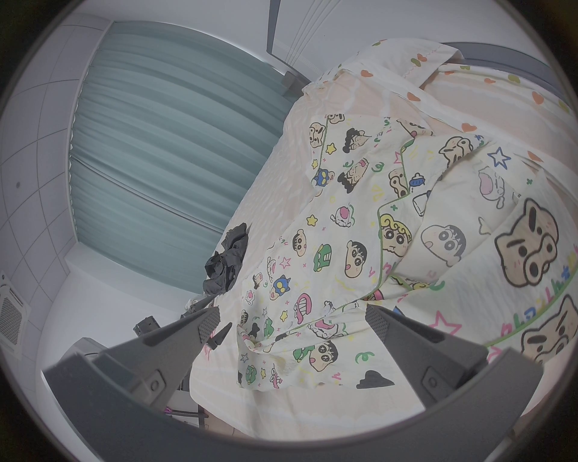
Q1. Tell me which of the surface at x=383, y=196 and the surface at x=172, y=299 sits nearer to the lens.
A1. the surface at x=383, y=196

Q2. I want to know how far the surface at x=234, y=224 is from the camera.
A2. 45.4 inches

Q3. From this vantage point, how far off is the surface at x=405, y=184?
A3. 6.2 inches

Q4. What is the distance between the camera and the surface at x=377, y=178?
A4. 7.8 inches

Q5. Find the distance between the surface at x=221, y=276 and the camera.
A5. 27.4 inches

